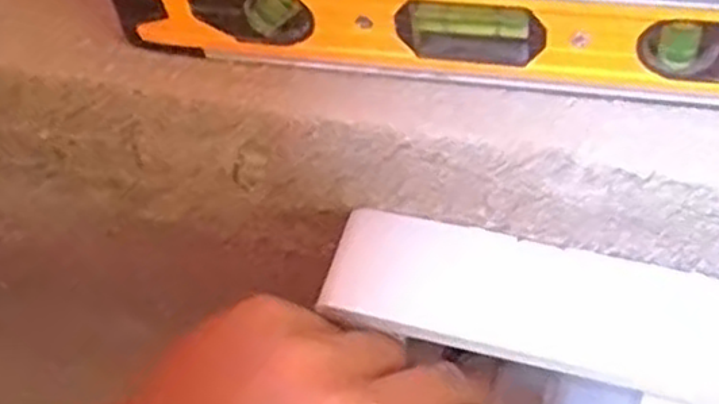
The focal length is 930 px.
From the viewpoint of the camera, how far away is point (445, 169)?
26.9 centimetres

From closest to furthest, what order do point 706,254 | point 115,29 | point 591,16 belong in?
point 591,16 < point 706,254 < point 115,29

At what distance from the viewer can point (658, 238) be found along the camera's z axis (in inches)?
10.32

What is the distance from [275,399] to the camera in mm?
235

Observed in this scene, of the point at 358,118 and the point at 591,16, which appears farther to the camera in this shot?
the point at 358,118

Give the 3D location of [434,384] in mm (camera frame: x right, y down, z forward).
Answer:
(21, 52, 264)

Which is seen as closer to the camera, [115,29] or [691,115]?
[691,115]

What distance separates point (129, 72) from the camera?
28.7 centimetres

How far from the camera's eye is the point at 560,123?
25.6cm

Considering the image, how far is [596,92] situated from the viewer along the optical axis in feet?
0.845

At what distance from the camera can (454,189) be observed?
0.276 m

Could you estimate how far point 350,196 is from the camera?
290 mm

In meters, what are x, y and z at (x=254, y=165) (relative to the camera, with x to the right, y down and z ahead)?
(-0.033, -0.012, 0.294)

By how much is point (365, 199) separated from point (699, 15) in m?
0.112

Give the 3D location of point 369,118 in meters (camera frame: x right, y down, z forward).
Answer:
(0.003, -0.024, 0.268)

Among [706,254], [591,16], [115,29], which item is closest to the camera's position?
[591,16]

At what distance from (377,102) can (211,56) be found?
56 mm

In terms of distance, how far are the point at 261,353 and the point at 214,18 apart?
100 millimetres

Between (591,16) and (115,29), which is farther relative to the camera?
(115,29)

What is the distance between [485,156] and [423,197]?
0.102 feet

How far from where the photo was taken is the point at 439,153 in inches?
10.41

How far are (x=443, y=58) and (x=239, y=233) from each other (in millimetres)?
103

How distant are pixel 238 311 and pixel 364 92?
0.073 meters
